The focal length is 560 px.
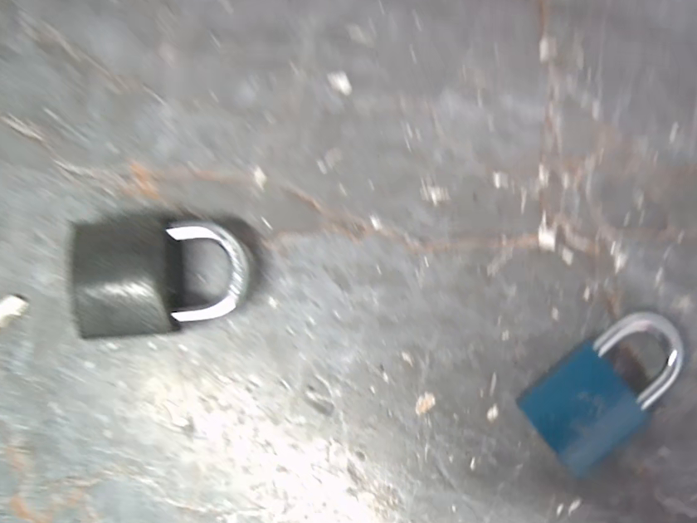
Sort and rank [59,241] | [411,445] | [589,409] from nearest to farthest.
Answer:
[589,409]
[411,445]
[59,241]

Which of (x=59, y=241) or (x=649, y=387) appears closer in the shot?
(x=649, y=387)

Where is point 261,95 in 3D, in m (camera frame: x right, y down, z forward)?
(-0.024, -0.045, 0.173)

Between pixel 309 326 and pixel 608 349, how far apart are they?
0.08m

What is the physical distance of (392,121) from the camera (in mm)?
162

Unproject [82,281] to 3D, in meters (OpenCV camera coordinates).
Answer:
(-0.073, 0.006, 0.168)

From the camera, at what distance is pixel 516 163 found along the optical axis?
0.15m

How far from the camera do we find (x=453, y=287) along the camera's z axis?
15.4cm

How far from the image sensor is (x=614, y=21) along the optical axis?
0.486 feet

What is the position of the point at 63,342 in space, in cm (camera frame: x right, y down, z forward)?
(-8.6, 2.4, 18.4)

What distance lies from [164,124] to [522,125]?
106 millimetres

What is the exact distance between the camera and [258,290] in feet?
0.55

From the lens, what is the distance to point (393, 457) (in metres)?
0.15

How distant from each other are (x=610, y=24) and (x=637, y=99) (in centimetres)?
2.1

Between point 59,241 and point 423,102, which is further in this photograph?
point 59,241

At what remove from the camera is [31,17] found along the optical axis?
194 millimetres

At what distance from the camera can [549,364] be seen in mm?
146

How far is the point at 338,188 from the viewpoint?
16.5cm

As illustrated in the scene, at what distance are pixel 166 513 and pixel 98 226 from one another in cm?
8.2

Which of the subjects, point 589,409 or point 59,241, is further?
point 59,241

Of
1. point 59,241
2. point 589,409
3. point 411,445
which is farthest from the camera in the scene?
point 59,241
